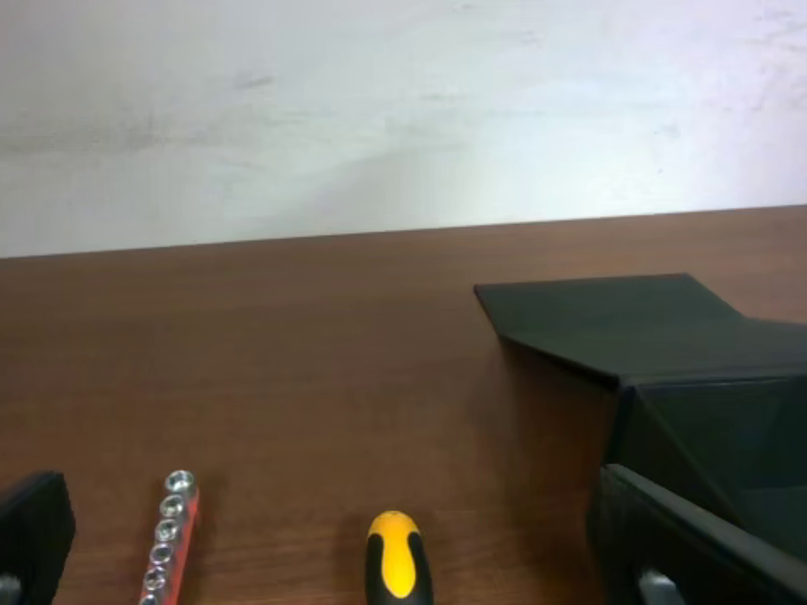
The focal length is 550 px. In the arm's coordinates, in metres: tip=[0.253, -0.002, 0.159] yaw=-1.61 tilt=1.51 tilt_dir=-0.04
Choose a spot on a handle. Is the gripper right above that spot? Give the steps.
Handle: pixel (395, 563)
Where the gripper would land: below the picture
Gap right in the picture: about 0.022 m
Gap up in the picture: about 0.082 m
Picture right, in the arm's axes = (cos(yaw), sin(yaw)) = (cos(-1.61), sin(-1.61)) = (-0.039, -0.999)
Picture up, in the arm's axes = (-sin(yaw), cos(yaw)) = (0.999, -0.039)
Move = gap right * picture right + gap up * picture up = 0.022 * (-0.039, -0.999) + 0.082 * (0.999, -0.039) = (0.081, -0.025) m
Target = tip + move = (0.253, -0.002) + (0.081, -0.025) = (0.334, -0.027) m
Length of the move = sqrt(0.081^2 + (-0.025)^2) = 0.085 m
Lined up (within 0.02 m)? 0.085 >= 0.02, so no
